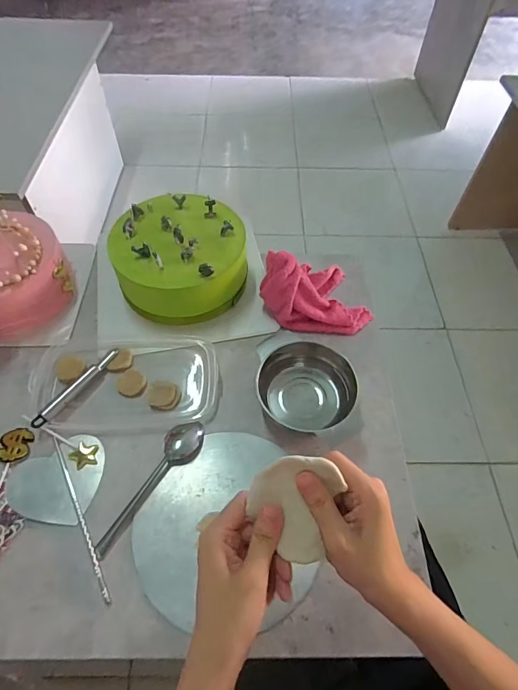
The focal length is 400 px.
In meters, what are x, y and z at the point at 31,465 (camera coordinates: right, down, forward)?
(-0.274, 0.145, 0.479)

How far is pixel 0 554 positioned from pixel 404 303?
129.8 cm

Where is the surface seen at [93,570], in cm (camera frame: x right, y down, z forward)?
(-17.4, 23.8, 41.9)

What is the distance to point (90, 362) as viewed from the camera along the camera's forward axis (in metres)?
0.552

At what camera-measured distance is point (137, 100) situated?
80.05 inches

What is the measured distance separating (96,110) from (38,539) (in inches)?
56.19

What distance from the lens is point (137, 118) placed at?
191.5 cm

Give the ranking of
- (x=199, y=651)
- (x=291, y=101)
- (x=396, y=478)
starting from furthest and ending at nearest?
(x=291, y=101)
(x=396, y=478)
(x=199, y=651)

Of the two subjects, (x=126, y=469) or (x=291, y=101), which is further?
(x=291, y=101)

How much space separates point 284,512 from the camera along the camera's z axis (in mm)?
289

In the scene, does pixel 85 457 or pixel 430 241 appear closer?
pixel 85 457

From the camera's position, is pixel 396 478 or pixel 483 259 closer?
pixel 396 478

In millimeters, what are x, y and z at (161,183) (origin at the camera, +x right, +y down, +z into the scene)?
(-400, -661, 1625)

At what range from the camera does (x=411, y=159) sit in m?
2.036

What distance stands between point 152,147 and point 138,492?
1.685m

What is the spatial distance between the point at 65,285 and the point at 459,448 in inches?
40.75

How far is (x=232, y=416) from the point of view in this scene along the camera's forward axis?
0.523 metres

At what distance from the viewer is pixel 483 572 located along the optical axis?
34.02 inches

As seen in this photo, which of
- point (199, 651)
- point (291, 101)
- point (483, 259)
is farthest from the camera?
point (291, 101)

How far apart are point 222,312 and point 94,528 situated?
12.97 inches

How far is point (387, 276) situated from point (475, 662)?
4.308ft

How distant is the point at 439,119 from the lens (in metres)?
1.906

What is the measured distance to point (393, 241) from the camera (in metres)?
1.442
